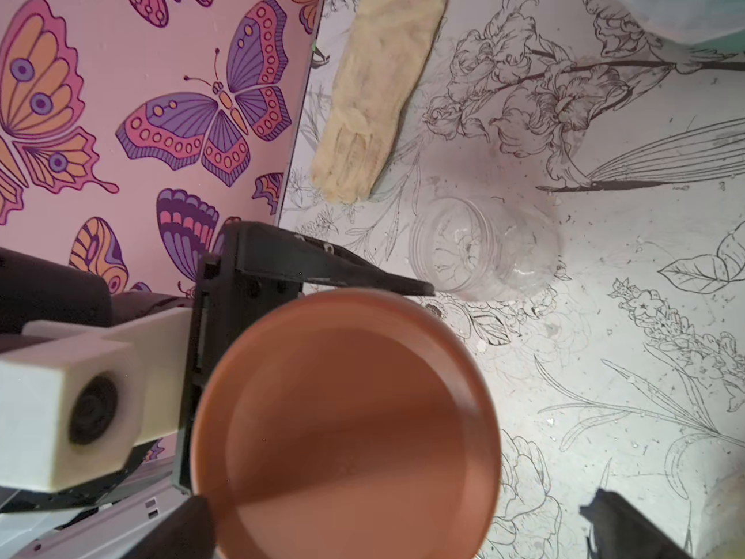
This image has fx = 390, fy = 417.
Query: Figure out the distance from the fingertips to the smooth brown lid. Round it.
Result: 2 cm
